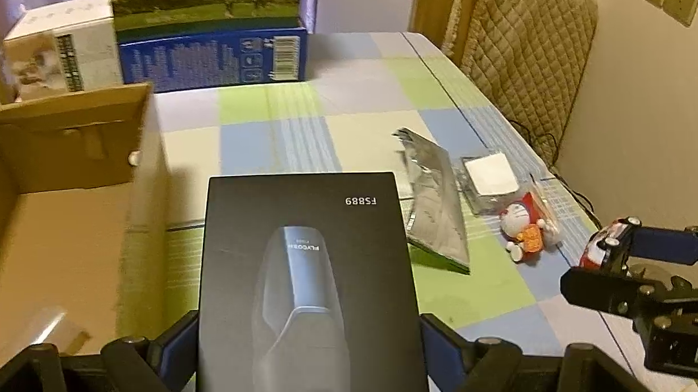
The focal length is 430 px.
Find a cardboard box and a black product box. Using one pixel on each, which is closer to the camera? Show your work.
Cardboard box: pixel (266, 55), depth ≈ 59.8 cm
Black product box: pixel (310, 345), depth ≈ 13.1 cm
Depths: 13.1 < 59.8
Closer to the camera: black product box
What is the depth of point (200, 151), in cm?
51.6
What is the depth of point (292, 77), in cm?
63.5
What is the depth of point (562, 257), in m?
0.434
